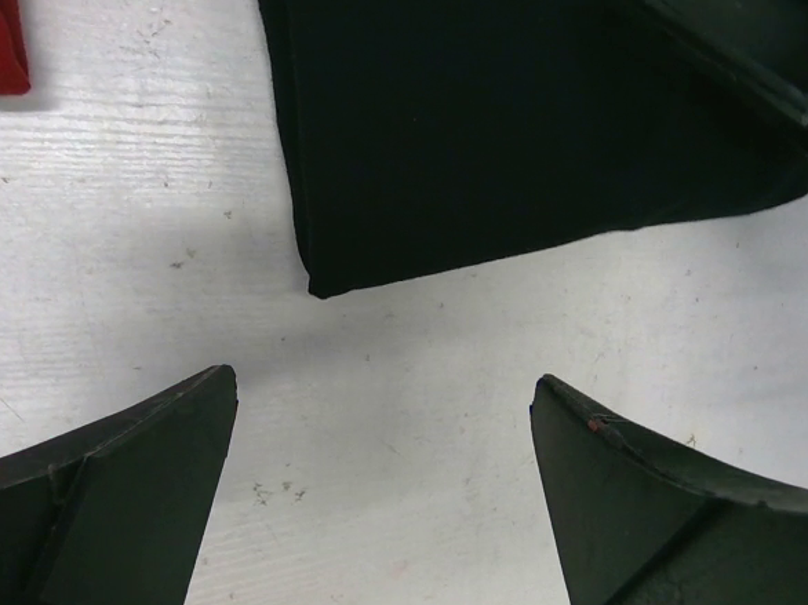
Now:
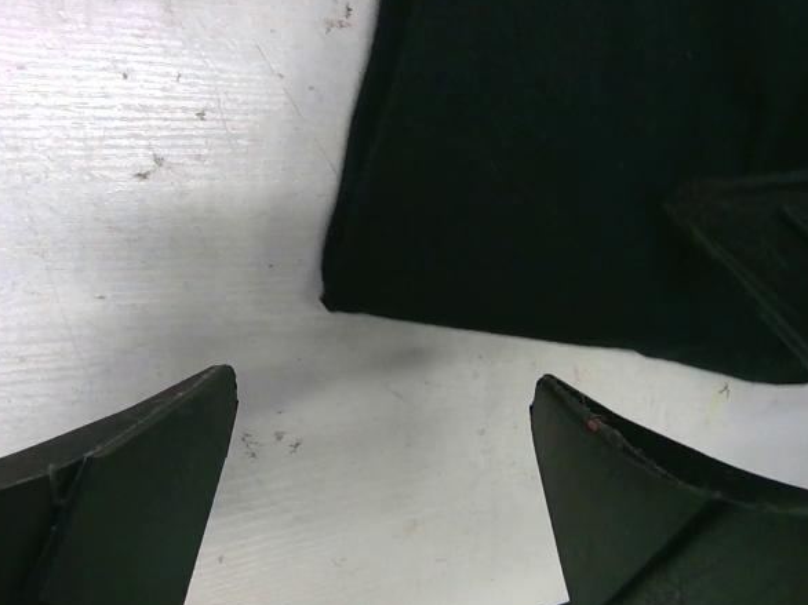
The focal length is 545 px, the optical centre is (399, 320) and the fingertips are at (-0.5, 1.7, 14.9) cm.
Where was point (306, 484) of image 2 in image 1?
[309, 529]
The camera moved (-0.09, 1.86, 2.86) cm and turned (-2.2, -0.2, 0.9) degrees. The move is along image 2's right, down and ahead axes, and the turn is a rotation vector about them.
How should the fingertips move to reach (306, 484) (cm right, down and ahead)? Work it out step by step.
Match in image 1: (309, 529)
Lens distortion: small
With the camera's turn undone = (309, 529) rotated by (2.2, 0.2, -0.9) degrees = (315, 507)
Disparity in y = 507 - 484 = 23 px
Pixels from centre = 507 - 320 = 187 px
Depth = (focal length · move down - pixels from centre · move ahead) / disparity = (545 · 1.86 - 187 · 2.86) / 23 = (1013.7 - 534.82) / 23 = 478.88 / 23 = 20.8 cm
Right of the camera = (x - centre x) · depth / focal length = (306 - 399) · 20.8 / 545 = -3.5 cm
Down from the camera = (y - centre y) · depth / focal length = (484 - 320) · 20.8 / 545 = 6.3 cm
Offset = (right, down, depth) - fingertips = (-3.5, 6.3, 20.8) - (-0.5, 1.7, 14.9) = (-3.0, 4.6, 5.9) cm
Is that point where the fingertips would close? no
